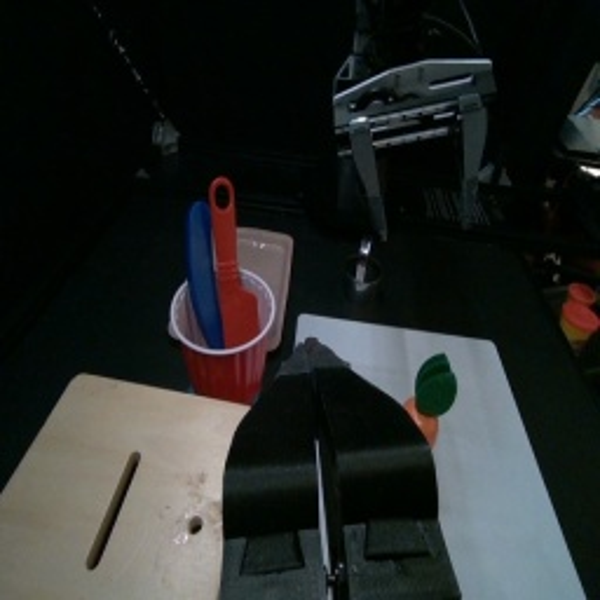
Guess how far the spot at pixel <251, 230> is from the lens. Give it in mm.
About 605 millimeters.

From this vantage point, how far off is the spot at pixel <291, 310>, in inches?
Roughly 20.1 inches.

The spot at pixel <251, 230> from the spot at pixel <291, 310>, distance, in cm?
Estimated: 15.2 centimeters.

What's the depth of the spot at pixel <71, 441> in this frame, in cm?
Roughly 23.7 centimeters from the viewpoint.

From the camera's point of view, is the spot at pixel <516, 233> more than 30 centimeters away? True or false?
true

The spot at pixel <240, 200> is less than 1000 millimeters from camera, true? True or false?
true

